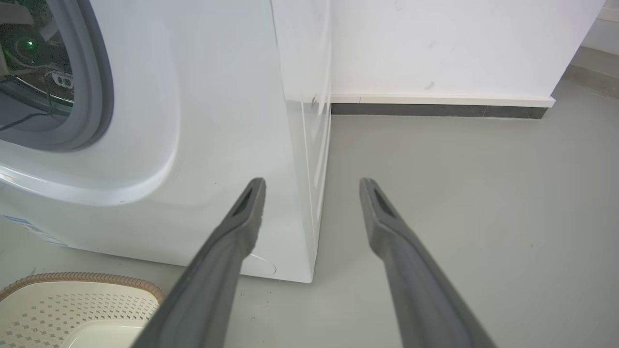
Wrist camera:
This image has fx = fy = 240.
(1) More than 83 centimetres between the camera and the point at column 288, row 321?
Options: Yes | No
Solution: No
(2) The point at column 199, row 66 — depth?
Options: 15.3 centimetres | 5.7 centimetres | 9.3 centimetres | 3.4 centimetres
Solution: 15.3 centimetres
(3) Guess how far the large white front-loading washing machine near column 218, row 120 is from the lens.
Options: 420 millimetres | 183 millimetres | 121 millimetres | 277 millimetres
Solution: 183 millimetres
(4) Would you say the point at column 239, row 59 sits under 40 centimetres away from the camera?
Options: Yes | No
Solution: Yes
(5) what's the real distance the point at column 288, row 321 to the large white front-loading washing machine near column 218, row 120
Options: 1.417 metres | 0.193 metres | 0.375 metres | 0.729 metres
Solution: 0.375 metres
